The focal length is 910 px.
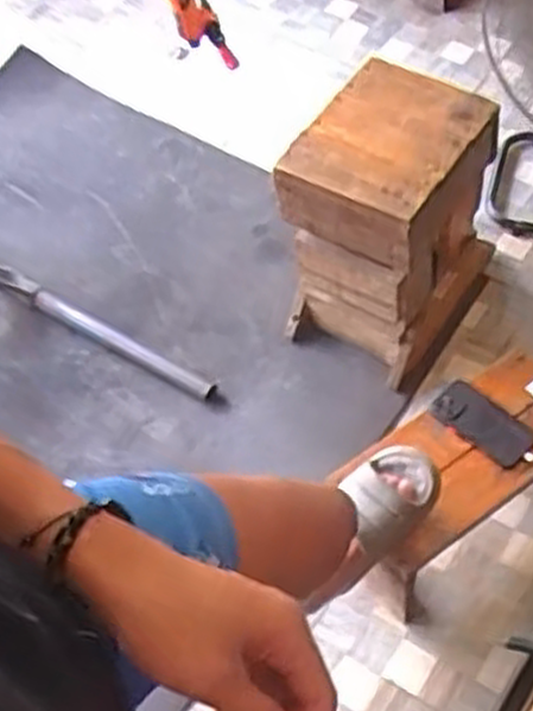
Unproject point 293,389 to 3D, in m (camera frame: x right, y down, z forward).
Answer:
(0.056, 0.068, 1.744)

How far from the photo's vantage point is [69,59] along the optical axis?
2467 mm

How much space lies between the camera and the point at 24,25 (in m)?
2.501

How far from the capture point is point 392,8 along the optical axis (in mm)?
2340

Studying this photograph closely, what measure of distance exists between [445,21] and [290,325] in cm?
95.7

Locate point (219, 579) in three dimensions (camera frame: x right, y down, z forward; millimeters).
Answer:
(-23, 115, 463)

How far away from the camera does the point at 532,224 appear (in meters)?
1.919

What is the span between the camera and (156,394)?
70.76 inches

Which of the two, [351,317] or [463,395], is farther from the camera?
[351,317]

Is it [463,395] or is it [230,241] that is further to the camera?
[230,241]

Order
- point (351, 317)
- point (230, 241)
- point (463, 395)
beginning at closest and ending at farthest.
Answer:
point (463, 395)
point (351, 317)
point (230, 241)

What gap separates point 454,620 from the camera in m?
1.456

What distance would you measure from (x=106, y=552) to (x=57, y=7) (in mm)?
2285

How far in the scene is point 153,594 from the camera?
447 millimetres

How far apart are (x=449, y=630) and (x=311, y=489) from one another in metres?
0.728

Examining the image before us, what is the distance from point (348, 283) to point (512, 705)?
115.0cm

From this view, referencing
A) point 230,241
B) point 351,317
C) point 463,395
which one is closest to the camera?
point 463,395

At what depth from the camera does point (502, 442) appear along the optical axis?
4.492 feet

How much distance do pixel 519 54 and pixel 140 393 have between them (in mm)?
1103

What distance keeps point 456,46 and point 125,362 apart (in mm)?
1109

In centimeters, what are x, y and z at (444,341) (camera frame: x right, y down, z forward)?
(37.4, -2.8, 187.8)

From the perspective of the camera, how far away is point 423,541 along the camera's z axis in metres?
1.310

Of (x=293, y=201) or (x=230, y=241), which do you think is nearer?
(x=293, y=201)
